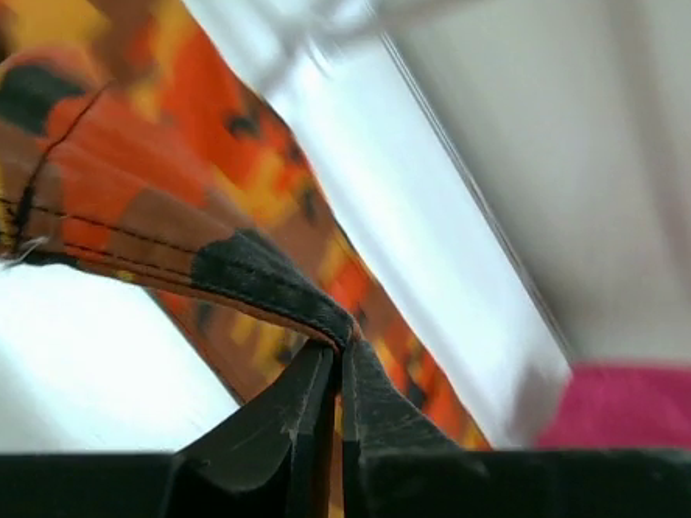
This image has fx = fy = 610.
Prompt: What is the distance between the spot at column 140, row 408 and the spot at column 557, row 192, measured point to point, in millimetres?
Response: 643 millimetres.

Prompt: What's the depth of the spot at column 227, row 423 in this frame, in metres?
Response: 0.087 metres.

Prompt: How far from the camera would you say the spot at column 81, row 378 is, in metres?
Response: 0.427 metres.

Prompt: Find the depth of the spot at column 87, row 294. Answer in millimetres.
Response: 438 millimetres.

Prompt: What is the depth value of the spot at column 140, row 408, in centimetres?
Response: 45.6 centimetres.

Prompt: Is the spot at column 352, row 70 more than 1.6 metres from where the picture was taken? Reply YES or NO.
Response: NO.

